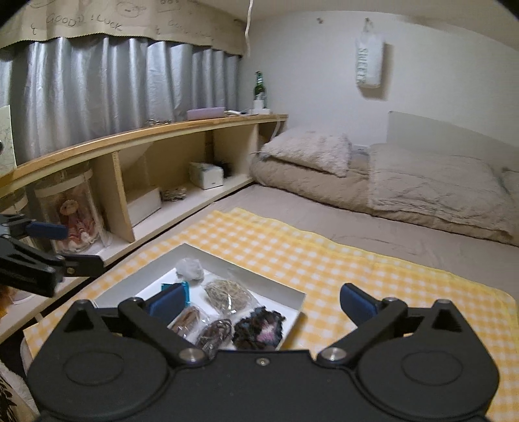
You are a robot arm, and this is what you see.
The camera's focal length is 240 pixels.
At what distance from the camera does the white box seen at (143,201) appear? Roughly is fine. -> 0.69 m
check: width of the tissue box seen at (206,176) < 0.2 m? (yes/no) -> yes
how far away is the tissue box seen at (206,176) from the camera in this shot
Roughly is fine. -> 0.92 m
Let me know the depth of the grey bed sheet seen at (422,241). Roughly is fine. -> 0.70 m
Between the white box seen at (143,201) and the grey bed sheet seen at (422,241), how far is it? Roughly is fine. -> 0.93 m
